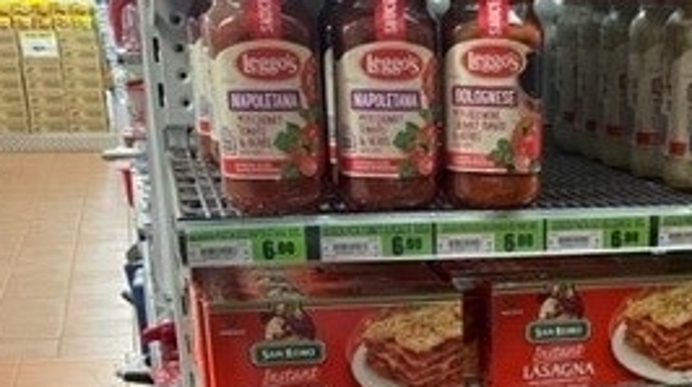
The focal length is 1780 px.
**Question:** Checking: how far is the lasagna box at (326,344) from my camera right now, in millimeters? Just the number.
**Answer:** 1304

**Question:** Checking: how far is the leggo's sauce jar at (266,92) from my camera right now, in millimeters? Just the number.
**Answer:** 1172

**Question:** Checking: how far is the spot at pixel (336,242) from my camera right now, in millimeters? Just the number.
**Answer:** 1178

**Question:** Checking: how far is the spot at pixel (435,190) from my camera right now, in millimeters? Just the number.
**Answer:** 1239

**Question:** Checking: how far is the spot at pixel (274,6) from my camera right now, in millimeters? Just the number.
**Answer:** 1164

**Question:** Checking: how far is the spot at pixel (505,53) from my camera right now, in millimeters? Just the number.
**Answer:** 1203

